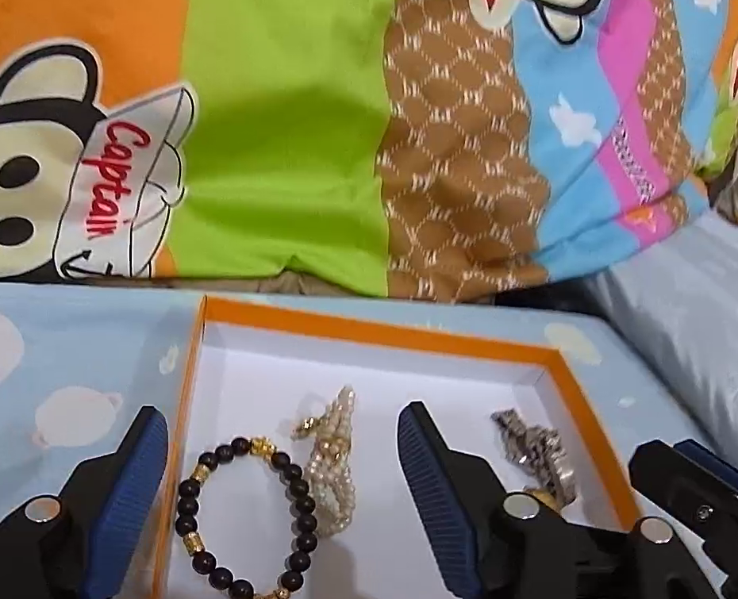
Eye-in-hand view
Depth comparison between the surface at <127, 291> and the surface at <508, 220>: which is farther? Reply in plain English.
Looking at the surface at <127, 291> and the surface at <508, 220>, the one further back is the surface at <508, 220>.
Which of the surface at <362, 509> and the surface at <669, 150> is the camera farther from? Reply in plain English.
Of the surface at <362, 509> and the surface at <669, 150>, the one farther from the camera is the surface at <669, 150>.
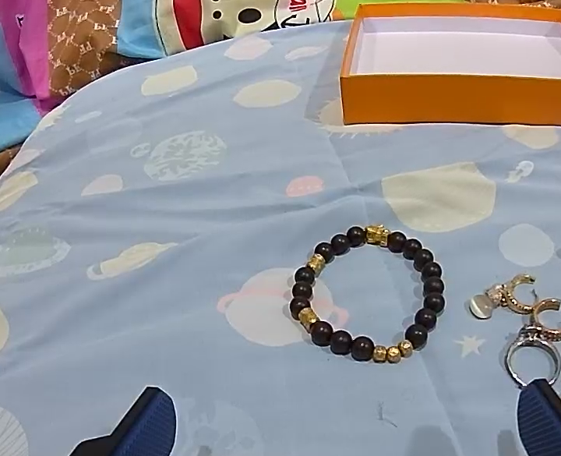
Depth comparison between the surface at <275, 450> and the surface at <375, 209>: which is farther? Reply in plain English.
Looking at the surface at <275, 450> and the surface at <375, 209>, the one further back is the surface at <375, 209>.
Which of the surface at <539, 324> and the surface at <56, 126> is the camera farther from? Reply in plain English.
Of the surface at <539, 324> and the surface at <56, 126>, the one farther from the camera is the surface at <56, 126>.
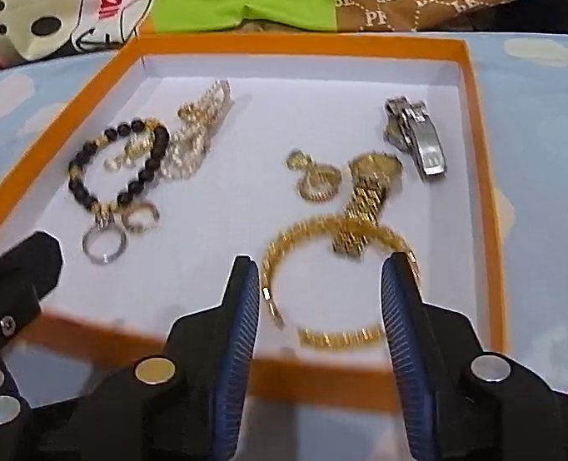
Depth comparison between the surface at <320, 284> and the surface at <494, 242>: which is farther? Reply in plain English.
Looking at the surface at <320, 284> and the surface at <494, 242>, the one further back is the surface at <320, 284>.
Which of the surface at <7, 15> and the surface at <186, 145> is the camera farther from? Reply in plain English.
Of the surface at <7, 15> and the surface at <186, 145>, the one farther from the camera is the surface at <7, 15>.
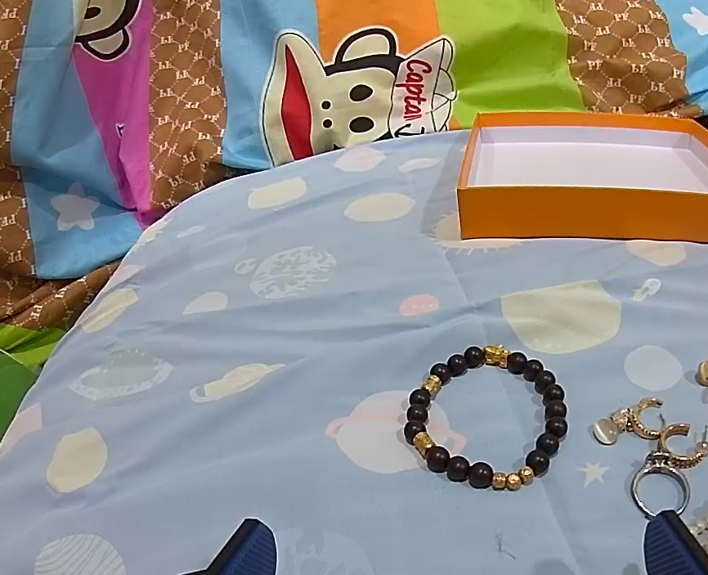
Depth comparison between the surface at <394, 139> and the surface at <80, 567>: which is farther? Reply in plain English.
Looking at the surface at <394, 139> and the surface at <80, 567>, the one further back is the surface at <394, 139>.
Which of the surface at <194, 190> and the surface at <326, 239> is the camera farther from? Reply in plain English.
Of the surface at <194, 190> and the surface at <326, 239>, the one farther from the camera is the surface at <194, 190>.
